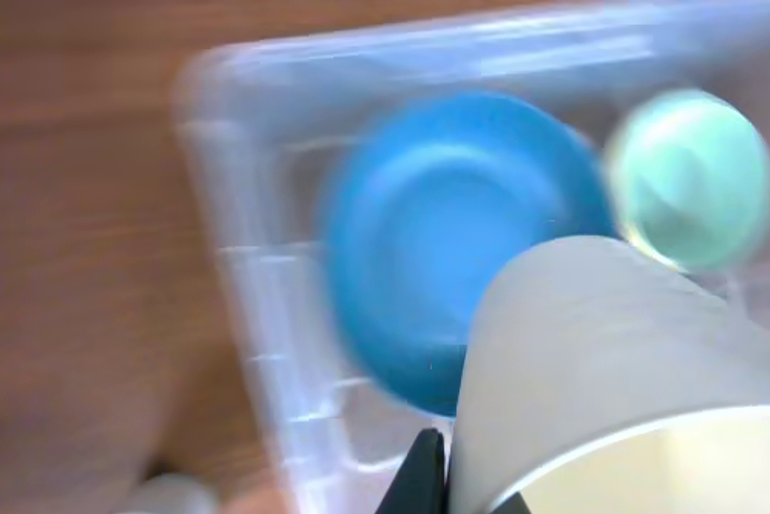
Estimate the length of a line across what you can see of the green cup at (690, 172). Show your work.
Actual size ≈ 12.8 cm
Edge pixels: (672, 91), (712, 269)
Size in the image = √((712 − 672)² + (269 − 91)²) = 182 px
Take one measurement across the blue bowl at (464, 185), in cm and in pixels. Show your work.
Actual size ≈ 19.2 cm
Edge pixels: (347, 344), (551, 117)
Size in the image = √((551 − 347)² + (344 − 117)²) = 305 px
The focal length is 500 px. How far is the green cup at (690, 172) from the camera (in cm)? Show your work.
Distance = focal length × actual size / size in the image = 500 × 12.8 / 182 = 35.2 cm
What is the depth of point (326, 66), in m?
0.240
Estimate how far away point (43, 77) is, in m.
0.321
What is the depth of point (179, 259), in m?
0.341
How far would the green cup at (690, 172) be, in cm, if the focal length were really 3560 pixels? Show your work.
Distance = focal length × actual size / size in the image = 3560 × 12.8 / 182 = 250.4 cm
